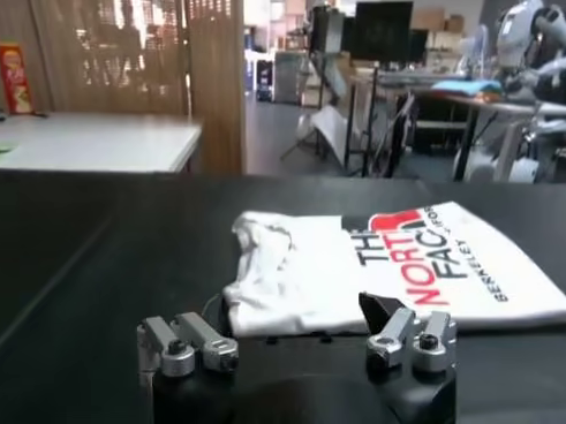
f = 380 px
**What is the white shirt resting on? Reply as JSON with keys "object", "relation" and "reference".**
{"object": "white shirt", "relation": "on", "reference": "black table"}

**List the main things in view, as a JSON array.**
["white folded shirt", "black table", "white table", "red and yellow can", "monitor", "gripper fingers"]

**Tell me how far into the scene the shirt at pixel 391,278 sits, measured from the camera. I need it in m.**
It's roughly 0.402m from the lens.

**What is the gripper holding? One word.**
Nothing

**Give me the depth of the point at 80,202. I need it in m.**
That's 0.600m.

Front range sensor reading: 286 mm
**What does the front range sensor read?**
286 mm

